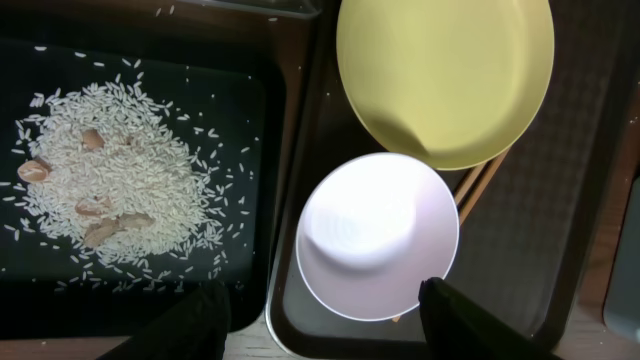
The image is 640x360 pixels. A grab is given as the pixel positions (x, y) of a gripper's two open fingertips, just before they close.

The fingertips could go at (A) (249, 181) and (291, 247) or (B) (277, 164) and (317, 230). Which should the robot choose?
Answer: B

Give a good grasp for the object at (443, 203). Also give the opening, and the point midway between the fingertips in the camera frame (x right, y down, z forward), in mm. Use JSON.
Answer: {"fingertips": [[398, 209], [435, 161]], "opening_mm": 48, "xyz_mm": [74, 3, 255]}

